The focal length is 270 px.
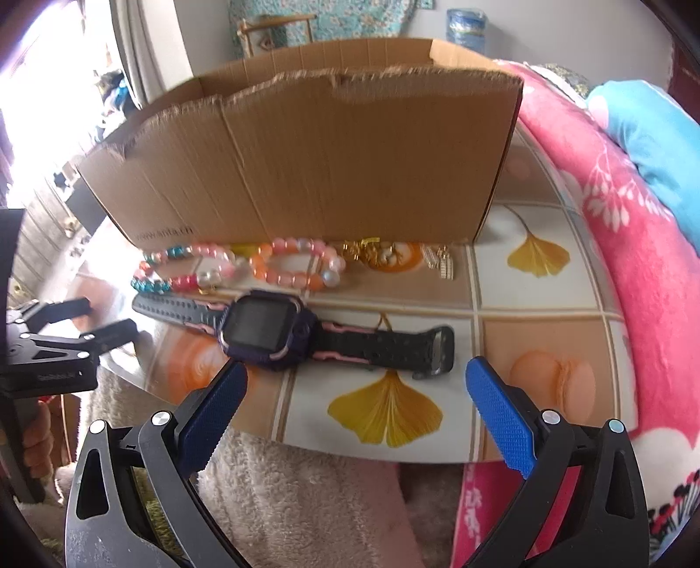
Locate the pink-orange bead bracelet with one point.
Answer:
[298, 267]

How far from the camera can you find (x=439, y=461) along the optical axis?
0.099 m

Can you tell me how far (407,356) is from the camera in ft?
0.398

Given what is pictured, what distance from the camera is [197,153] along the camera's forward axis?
0.403 ft

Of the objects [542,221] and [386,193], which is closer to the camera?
[386,193]

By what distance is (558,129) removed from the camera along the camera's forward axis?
0.824ft

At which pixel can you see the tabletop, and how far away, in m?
(543, 302), 0.134 m

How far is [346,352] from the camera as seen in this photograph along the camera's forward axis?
0.413 feet

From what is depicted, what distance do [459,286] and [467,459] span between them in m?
0.094

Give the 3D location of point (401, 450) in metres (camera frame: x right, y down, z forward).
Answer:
(0.020, 0.072, 0.103)

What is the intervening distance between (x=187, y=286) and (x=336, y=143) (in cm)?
13.5

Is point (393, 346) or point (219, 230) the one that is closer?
point (393, 346)

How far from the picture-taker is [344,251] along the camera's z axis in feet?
0.548

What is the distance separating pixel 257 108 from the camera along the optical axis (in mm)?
103

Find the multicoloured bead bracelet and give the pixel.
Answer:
[188,271]

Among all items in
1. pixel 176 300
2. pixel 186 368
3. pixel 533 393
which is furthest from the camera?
pixel 176 300

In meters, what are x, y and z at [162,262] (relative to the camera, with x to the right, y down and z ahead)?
(-0.161, -0.022, 0.181)

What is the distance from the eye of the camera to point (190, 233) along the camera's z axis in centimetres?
17.6

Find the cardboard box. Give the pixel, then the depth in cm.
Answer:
[306,166], 13.1 cm

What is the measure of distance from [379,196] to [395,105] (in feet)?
0.174

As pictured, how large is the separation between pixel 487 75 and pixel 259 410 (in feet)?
0.620

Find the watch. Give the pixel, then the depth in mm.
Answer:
[267, 330], 127 mm
